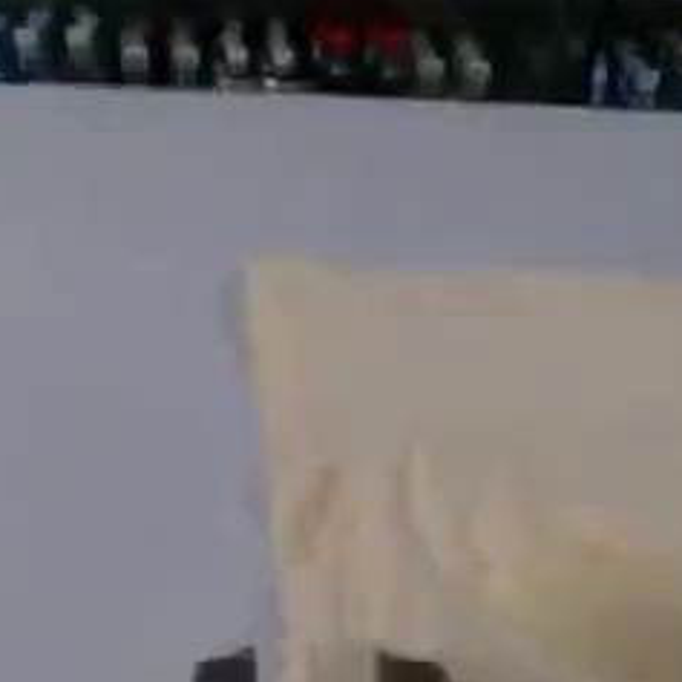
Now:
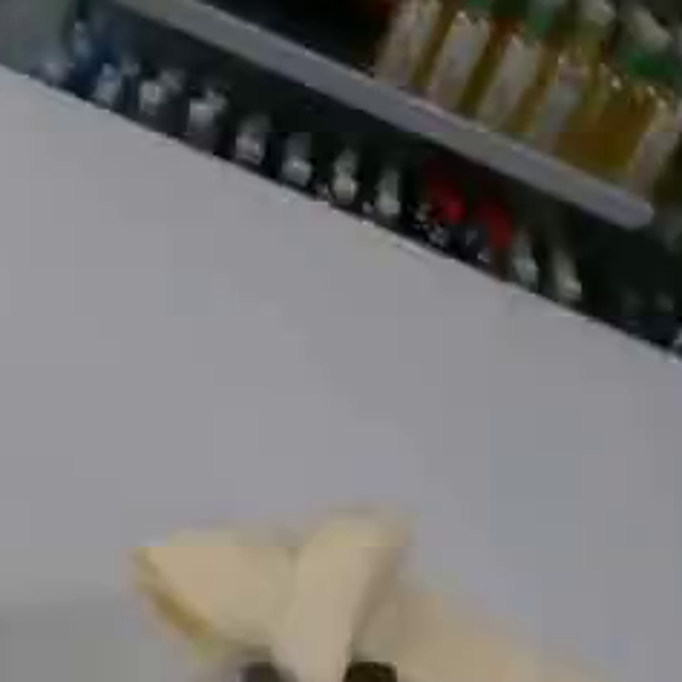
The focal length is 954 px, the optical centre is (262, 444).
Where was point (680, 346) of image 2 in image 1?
[604, 86]
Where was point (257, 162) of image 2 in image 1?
[147, 67]
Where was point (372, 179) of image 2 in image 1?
[260, 39]
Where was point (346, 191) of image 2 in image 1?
[240, 60]
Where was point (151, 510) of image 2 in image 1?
[137, 396]
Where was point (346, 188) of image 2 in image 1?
[239, 58]
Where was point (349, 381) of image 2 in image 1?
[268, 238]
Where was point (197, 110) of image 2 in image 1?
[73, 36]
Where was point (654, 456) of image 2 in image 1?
[553, 202]
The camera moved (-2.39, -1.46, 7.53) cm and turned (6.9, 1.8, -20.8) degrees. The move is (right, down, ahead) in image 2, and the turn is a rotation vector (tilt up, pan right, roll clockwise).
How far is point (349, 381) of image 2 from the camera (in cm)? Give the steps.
Same point in image 1: (268, 238)
Lens distortion: small
Corrected for the turn = (268, 238) rotated by (-6.9, -1.8, 20.8) degrees = (290, 363)
Shift in x = 290 - 349 = -59 px
Pixels from centre = 290 - 262 = 28 px
Depth = (focal length * move right - pixels from centre * move ahead) / shift = (954 * (-2.39) - 28 * 7.53) / (-59) = (-2280.06 - 210.84) / (-59) = -2490.9 / (-59) = 42.2 cm
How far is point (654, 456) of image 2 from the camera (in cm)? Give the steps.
Same point in image 1: (553, 202)
Lens distortion: small
Corrected for the turn = (553, 202) rotated by (-6.9, -1.8, 20.8) degrees = (561, 430)
Shift in x = 561 - 654 = -93 px
Pixels from centre = 561 - 262 = 299 px
Depth = (focal length * move right - pixels from centre * move ahead) / shift = (954 * (-2.39) - 299 * 7.53) / (-93) = (-2280.06 - 2251.47) / (-93) = -4531.53 / (-93) = 48.7 cm
